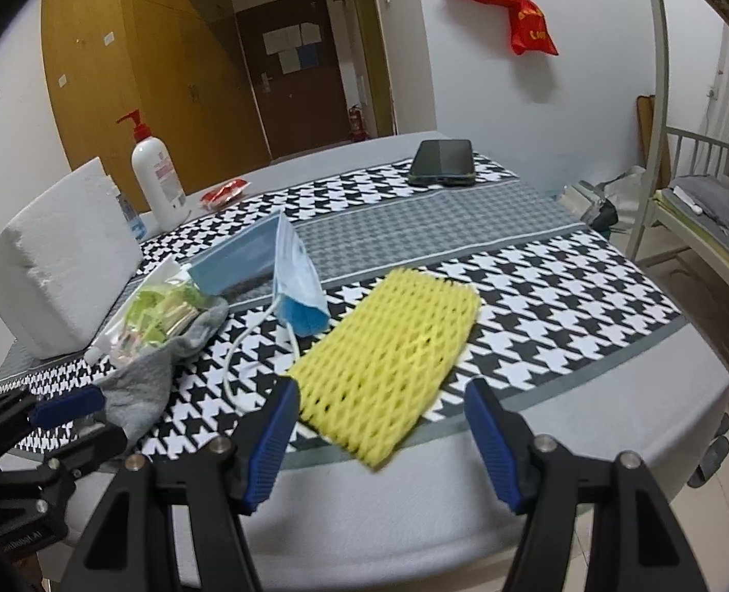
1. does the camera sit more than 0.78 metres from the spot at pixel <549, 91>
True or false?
True.
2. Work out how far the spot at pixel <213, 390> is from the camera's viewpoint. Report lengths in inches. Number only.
6.8
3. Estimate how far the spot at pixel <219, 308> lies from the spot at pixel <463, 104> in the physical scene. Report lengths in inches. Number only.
52.5
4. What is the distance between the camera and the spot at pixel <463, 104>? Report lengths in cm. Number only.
112.3
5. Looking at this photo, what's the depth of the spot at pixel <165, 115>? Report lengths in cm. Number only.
120.3
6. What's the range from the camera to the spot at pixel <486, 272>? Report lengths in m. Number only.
0.207
